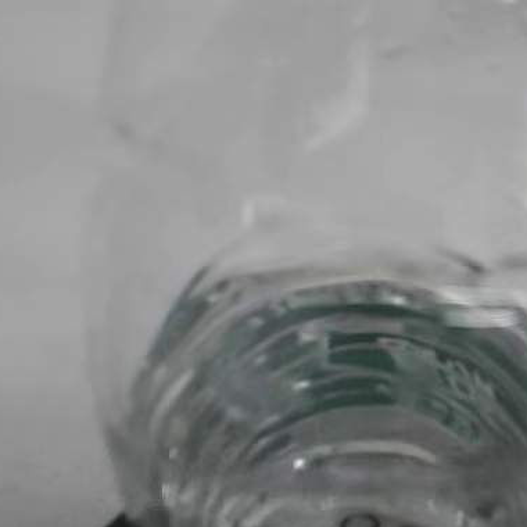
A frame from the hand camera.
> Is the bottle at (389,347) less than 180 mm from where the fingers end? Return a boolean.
True
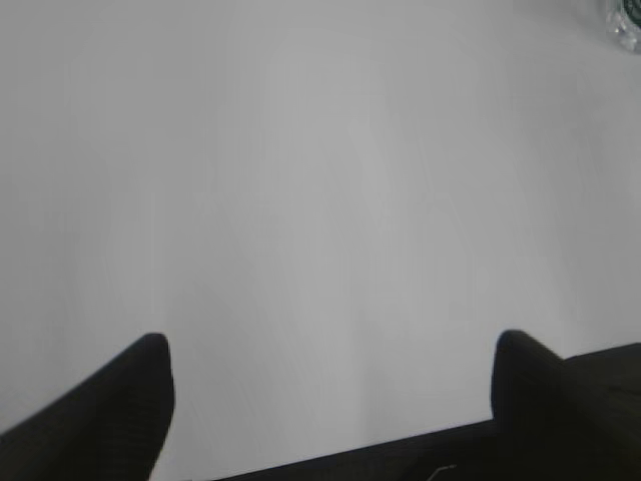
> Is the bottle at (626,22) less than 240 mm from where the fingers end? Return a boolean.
False
